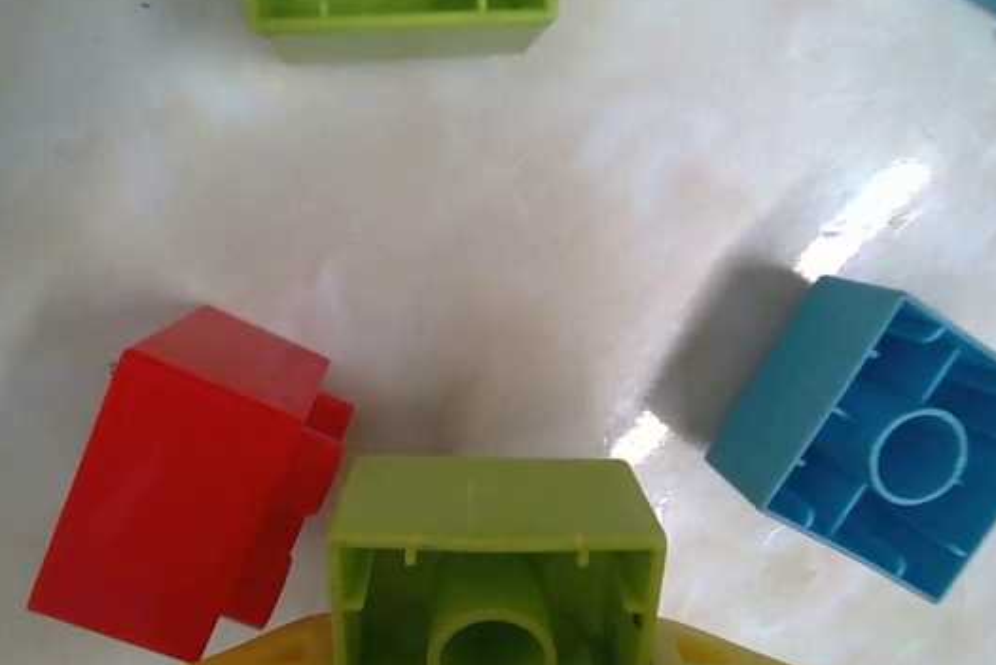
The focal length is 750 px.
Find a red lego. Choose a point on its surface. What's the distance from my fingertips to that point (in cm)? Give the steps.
Where the fingertips would meet: at (491, 659), depth ≈ 9.4 cm
Red lego: at (186, 476), depth ≈ 7.9 cm
Forward = object depth - fingertip depth = 7.9 - 9.4 = -1.5 cm
Right of the fingertips ≈ -3.2 cm
Down from the fingertips ≈ -2.5 cm
Total distance = √(forward² + right² + down²) = √((-1.5)² + (-3.2)² + (-2.5)²) = 4.3 cm
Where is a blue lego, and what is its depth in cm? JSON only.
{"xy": [894, 434], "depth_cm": 10.2}
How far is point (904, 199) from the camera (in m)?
0.110
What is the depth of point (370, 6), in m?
0.093
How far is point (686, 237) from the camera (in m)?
0.108
